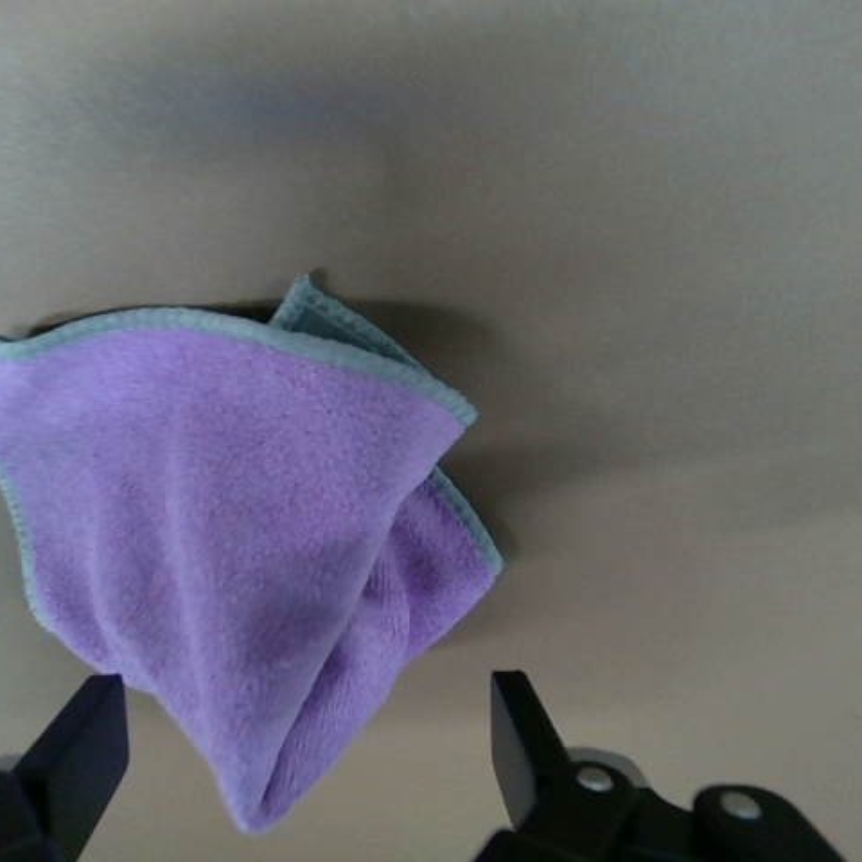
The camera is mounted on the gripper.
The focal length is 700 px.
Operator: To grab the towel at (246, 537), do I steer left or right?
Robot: Going by the photo, left.
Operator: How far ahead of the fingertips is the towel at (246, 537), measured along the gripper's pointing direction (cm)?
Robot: Looks like 2.4 cm.
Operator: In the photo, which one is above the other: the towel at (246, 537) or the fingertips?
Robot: The towel at (246, 537) appears above the fingertips in the photo.
